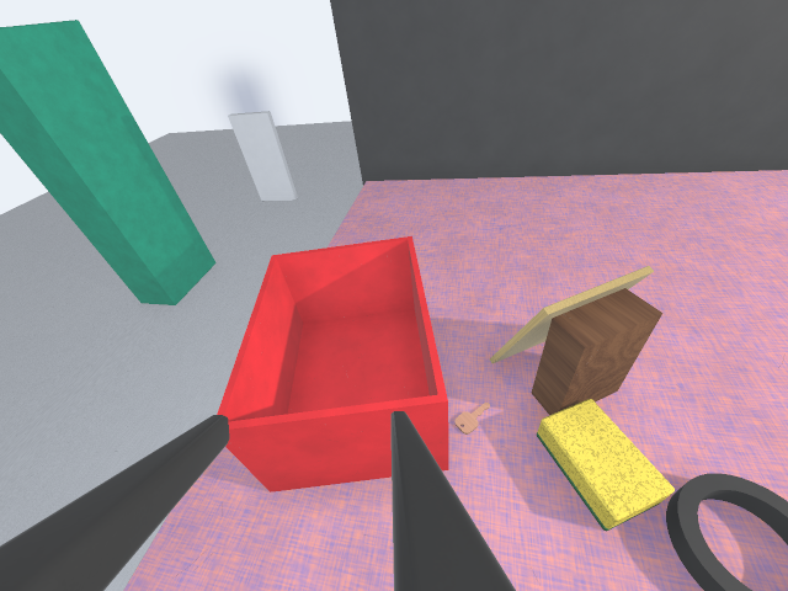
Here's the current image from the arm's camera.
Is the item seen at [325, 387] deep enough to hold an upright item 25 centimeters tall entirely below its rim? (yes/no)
no

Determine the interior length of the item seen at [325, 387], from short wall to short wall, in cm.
23

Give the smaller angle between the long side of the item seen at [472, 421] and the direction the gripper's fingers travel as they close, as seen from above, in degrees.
34

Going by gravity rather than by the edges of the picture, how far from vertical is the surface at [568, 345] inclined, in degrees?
0

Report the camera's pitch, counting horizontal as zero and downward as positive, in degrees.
41

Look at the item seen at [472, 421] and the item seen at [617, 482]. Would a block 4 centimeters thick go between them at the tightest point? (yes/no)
yes

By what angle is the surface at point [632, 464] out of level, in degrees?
0

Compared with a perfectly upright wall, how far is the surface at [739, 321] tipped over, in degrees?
90

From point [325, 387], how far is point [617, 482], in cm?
32

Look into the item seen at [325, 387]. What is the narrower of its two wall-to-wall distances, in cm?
18

